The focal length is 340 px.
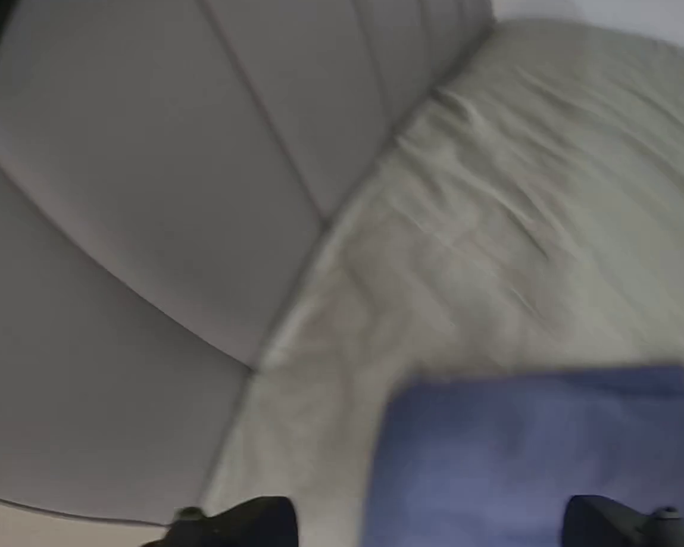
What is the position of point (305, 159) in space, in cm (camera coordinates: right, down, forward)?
(-3.4, -9.9, 29.0)

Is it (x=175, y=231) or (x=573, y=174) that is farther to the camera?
(x=573, y=174)

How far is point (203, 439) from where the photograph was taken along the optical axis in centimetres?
24.7

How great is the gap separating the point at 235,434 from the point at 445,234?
0.814 feet

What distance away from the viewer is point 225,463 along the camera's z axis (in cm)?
25.2

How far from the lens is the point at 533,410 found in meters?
0.162

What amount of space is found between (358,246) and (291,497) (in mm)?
218

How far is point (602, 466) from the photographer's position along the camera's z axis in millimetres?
130

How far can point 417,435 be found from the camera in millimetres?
180

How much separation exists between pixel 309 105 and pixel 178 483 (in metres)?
0.330

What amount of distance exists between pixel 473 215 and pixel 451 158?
3.60 inches

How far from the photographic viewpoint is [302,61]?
25.5 centimetres

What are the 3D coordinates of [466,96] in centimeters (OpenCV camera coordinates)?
(15.2, -25.4, 41.4)

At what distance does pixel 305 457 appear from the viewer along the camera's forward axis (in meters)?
0.221

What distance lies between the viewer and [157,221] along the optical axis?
0.646 ft

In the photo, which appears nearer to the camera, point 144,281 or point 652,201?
point 144,281

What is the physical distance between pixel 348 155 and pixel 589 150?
0.248m

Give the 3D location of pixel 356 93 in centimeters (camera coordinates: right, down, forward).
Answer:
(0.5, -18.3, 31.9)

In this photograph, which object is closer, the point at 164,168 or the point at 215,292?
the point at 164,168

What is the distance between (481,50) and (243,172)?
1.792 ft

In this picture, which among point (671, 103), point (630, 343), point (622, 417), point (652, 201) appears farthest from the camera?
point (671, 103)

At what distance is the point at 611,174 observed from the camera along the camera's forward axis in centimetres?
25.0

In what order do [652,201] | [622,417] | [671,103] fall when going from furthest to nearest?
[671,103]
[652,201]
[622,417]
